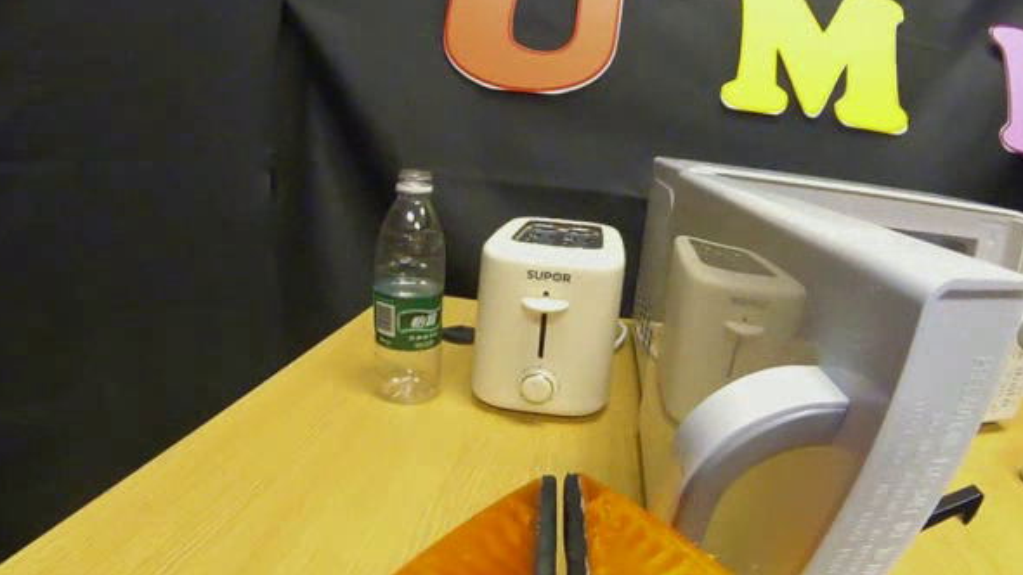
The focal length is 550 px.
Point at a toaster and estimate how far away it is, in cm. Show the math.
Pixel: (550, 336)
Edge pixels: (478, 312), (618, 323)
Size in the image = √((618 - 478)² + (323 - 312)²) = 140 px
Physical size ≈ 11.4 cm
Depth = focal length · physical size / size in the image = 550 · 11.4 / 140 = 44.8 cm
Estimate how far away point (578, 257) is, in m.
0.44
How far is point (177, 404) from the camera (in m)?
0.61
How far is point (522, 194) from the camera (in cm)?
80.4
